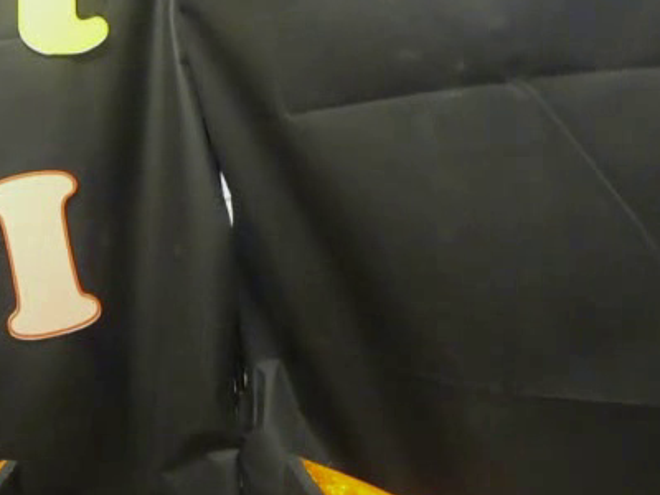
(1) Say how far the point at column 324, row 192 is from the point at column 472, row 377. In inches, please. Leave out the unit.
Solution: 13.6
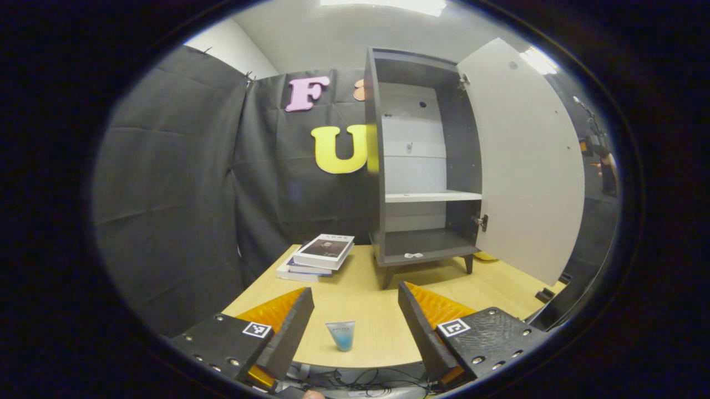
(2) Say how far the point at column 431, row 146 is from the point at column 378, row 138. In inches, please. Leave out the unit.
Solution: 17.7
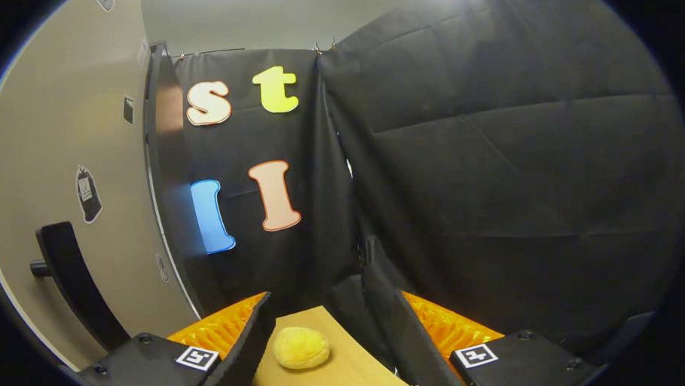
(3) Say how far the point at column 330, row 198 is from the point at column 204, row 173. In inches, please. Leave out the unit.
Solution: 21.7
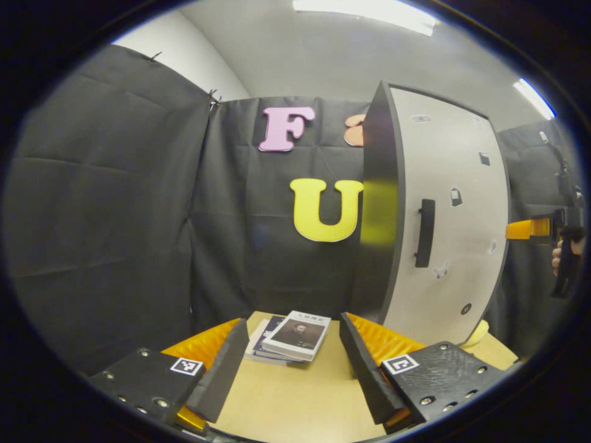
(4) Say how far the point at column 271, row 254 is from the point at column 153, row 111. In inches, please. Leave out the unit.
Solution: 40.9
